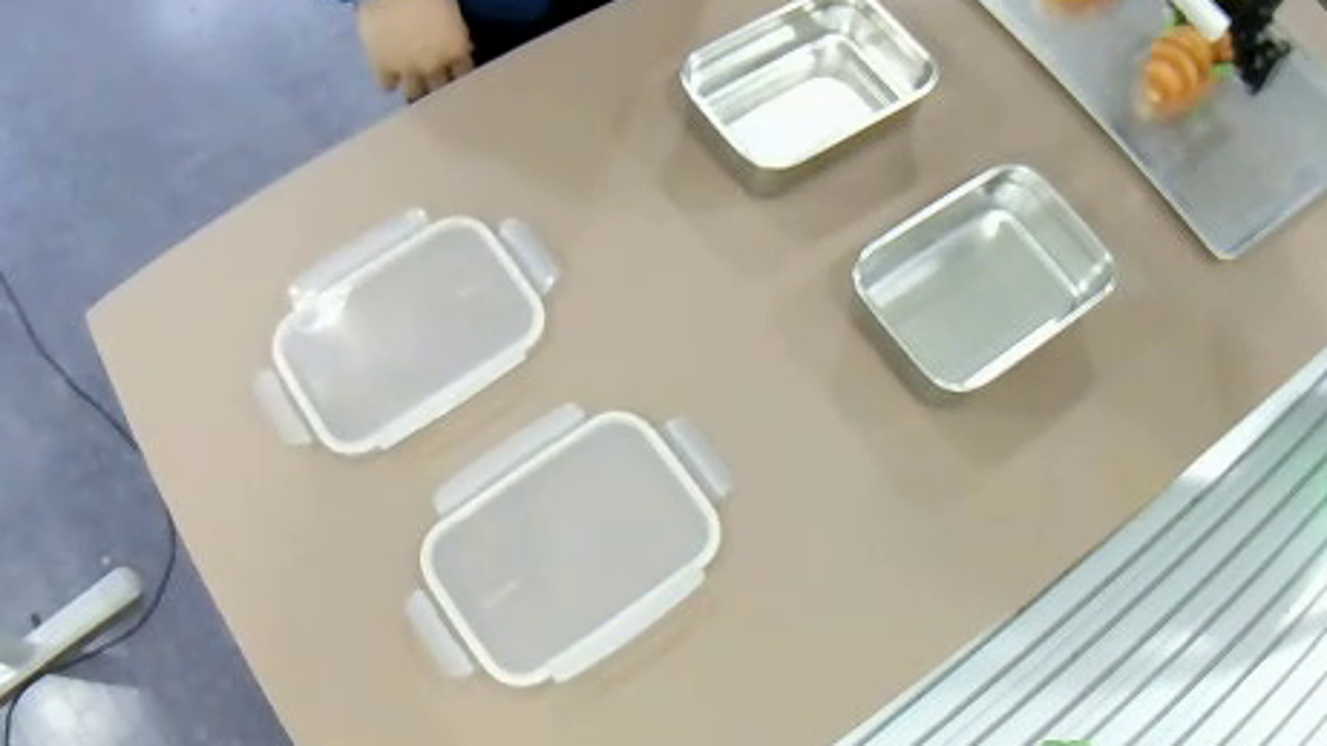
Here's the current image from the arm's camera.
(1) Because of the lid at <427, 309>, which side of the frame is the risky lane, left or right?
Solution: left
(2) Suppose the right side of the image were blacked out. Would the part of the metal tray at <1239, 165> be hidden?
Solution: yes
